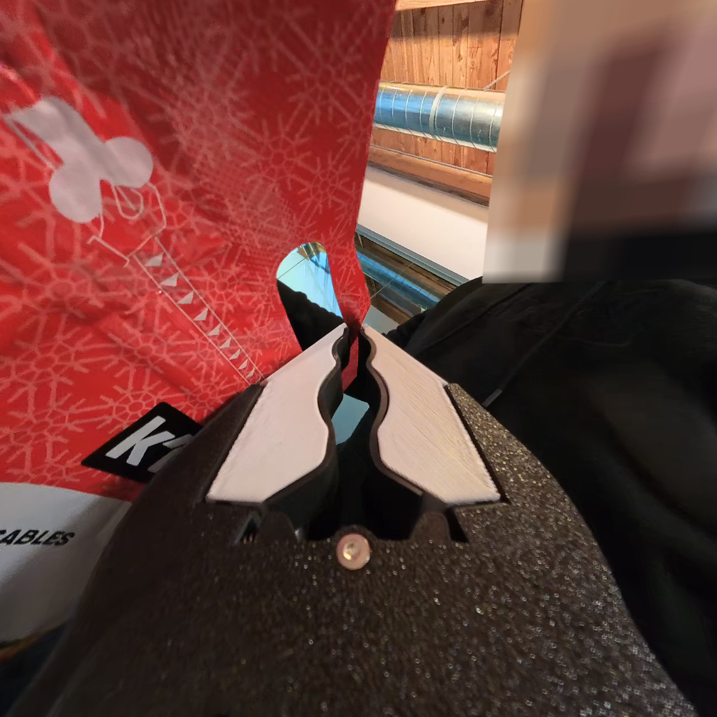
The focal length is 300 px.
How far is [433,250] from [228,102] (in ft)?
8.525

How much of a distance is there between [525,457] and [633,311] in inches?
10.06

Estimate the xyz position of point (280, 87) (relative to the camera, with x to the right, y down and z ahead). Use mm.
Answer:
(-18, -62, 69)

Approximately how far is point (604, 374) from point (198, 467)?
0.883 ft

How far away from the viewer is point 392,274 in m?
3.380

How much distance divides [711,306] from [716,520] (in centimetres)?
15.0

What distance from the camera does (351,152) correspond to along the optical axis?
0.089 metres

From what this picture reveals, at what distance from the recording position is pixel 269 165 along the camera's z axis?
0.079m

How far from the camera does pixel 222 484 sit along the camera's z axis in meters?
0.066

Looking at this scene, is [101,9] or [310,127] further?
[310,127]

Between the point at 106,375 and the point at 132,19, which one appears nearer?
the point at 132,19

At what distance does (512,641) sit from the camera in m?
0.042

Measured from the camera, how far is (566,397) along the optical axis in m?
0.227

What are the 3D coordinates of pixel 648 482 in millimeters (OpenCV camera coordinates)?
(176, 75, 182)

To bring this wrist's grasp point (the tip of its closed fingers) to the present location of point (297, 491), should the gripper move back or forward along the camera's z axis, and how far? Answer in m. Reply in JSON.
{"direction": "back", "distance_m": 0.086}

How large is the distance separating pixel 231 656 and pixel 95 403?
7.5cm

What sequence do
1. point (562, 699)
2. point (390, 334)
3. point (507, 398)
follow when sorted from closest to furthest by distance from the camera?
point (562, 699) → point (507, 398) → point (390, 334)

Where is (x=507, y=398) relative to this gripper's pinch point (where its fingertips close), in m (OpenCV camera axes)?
(0.122, 0.048, 0.095)

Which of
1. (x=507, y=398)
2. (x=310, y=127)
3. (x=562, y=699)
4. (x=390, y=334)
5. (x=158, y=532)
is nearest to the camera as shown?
(x=562, y=699)

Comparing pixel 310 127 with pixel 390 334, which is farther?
pixel 390 334

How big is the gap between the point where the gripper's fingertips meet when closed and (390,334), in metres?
0.327

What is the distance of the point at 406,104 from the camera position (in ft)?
6.012

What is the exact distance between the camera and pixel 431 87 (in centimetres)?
174.6

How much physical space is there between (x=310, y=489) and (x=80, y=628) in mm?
40

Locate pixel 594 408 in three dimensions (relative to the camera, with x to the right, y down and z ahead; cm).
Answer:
(16.8, 3.6, 21.4)

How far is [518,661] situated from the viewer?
4.0 cm

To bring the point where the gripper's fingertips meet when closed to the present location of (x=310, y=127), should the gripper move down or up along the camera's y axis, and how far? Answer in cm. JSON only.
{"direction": "up", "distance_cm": 4.5}
